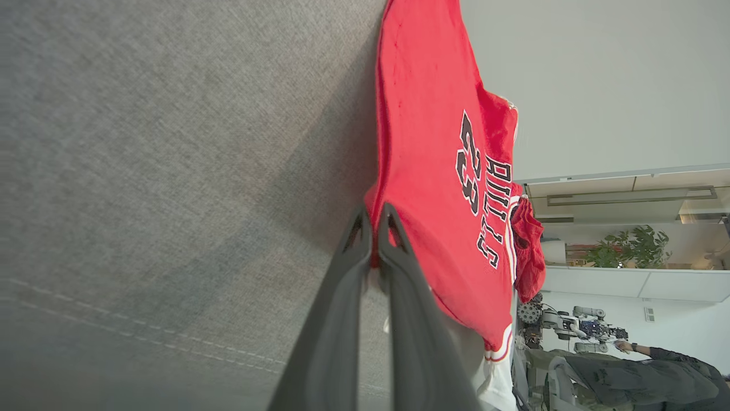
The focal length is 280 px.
By my estimate, the spot at pixel (252, 222) is 120 mm from the camera.
By my estimate, the spot at pixel (564, 74) is 658 mm from the camera.
By my estimate, the spot at pixel (647, 281) is 2479 mm from the camera.
By my estimate, the spot at pixel (645, 386) is 1266 mm from the camera.
By my estimate, the spot at pixel (388, 29) is 171 mm from the camera.
By my estimate, the spot at pixel (248, 264) is 123 mm from the camera.
The distance from the camera to the spot at pixel (579, 329) is 2396 mm.
